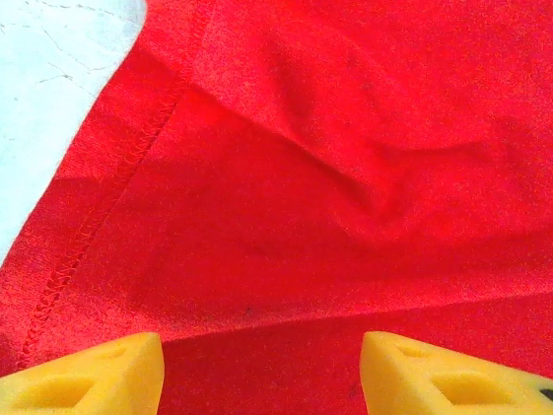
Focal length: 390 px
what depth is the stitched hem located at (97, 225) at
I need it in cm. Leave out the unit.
11.0
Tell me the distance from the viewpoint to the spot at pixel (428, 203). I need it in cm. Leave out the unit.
13.3
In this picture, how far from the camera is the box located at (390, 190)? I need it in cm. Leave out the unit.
Not in frame.
